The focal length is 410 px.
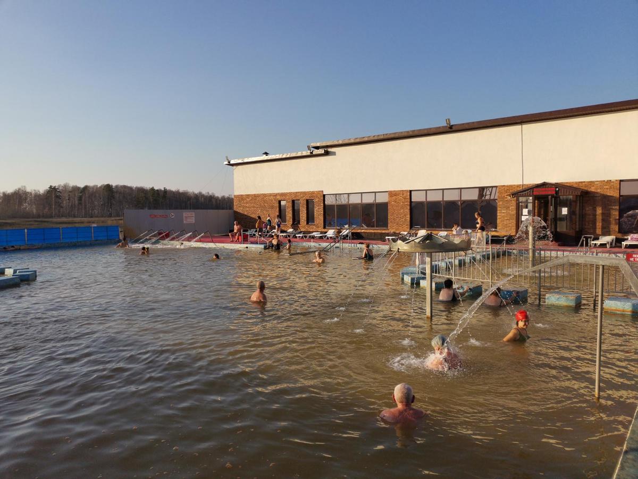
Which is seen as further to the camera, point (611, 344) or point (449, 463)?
point (611, 344)

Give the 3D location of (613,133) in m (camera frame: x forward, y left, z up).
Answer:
(20.61, -14.74, 5.28)

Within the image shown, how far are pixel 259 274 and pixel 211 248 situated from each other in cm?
1303

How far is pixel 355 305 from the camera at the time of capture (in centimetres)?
1106

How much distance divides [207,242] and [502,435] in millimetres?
28266

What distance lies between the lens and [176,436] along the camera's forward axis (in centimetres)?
484

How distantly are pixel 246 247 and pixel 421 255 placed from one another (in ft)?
44.9

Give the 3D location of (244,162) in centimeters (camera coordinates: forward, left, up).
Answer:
(3725, 670, 694)

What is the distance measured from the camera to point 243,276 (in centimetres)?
1642

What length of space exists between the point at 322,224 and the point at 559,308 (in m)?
23.7

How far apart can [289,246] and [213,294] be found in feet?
42.7

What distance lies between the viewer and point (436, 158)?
87.7 ft

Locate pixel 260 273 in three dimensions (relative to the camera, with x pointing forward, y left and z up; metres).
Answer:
(17.05, 2.41, -1.42)

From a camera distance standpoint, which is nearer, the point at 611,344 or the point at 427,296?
the point at 611,344

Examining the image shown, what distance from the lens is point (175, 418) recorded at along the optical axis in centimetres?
525

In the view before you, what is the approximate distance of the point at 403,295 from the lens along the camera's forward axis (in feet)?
39.9

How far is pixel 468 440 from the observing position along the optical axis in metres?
4.65

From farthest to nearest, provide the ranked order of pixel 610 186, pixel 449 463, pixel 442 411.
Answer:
1. pixel 610 186
2. pixel 442 411
3. pixel 449 463

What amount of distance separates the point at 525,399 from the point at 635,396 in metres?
1.41

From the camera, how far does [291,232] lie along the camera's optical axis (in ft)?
108

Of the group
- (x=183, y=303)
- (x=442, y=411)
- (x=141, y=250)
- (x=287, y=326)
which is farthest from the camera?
(x=141, y=250)

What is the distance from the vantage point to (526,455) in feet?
14.2
